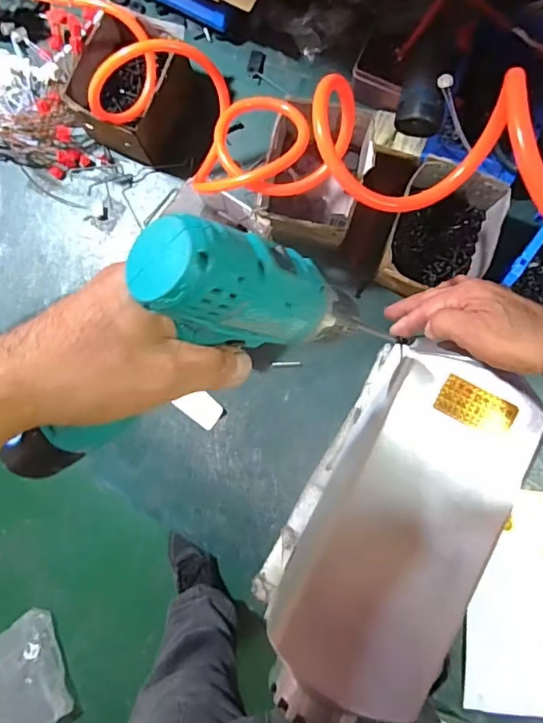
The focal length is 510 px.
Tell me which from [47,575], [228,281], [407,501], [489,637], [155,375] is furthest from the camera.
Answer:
[47,575]

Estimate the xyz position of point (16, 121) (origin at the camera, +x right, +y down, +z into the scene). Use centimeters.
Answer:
(-32.8, -31.0, 64.2)

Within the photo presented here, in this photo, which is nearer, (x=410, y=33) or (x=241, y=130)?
(x=410, y=33)

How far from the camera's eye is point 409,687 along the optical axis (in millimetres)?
439

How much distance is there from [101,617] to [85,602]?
0.055 m

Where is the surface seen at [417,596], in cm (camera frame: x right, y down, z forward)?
(12.0, 19.1, 44.0)

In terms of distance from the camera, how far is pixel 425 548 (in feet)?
1.423

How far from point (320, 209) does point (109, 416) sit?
45.0 cm

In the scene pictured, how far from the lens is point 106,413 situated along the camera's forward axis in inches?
9.90

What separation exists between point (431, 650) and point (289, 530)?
0.183m

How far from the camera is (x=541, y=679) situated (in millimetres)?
611

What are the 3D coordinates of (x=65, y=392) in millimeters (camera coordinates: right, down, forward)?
(-93, 13, 236)

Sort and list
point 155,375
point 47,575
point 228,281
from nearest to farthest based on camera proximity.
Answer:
point 228,281 → point 155,375 → point 47,575

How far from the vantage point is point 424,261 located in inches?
23.88

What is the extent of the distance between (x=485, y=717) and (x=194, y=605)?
66.8 centimetres

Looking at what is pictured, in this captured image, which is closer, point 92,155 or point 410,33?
point 410,33

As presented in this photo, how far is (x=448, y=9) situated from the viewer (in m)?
0.501

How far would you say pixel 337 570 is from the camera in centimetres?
45.1

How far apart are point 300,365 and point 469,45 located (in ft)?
1.345

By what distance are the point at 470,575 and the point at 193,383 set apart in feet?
1.018

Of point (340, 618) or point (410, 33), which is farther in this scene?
point (410, 33)

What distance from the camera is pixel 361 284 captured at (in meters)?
0.631

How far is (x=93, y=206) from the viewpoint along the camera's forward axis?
0.663 meters
